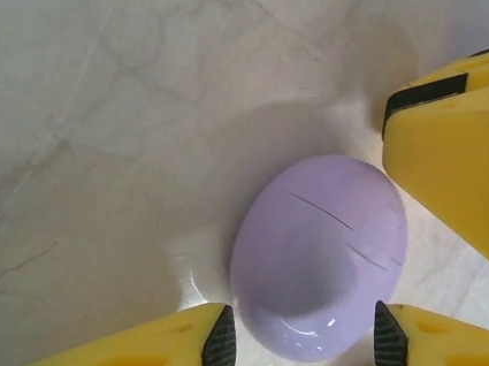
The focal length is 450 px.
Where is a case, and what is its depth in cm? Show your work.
Pixel: (320, 253)
Opposite edges: (270, 351), (364, 163)
Apparent span = sqrt((364 - 270)^2 + (351 - 163)^2) = 210 px
Physical span: about 4.7 cm
Distance from the camera = focal length * physical span / apparent span = 450 * 4.7 / 210 = 10.1 cm
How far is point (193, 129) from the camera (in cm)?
9.1
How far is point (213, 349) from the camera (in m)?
0.077
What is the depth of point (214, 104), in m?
0.093
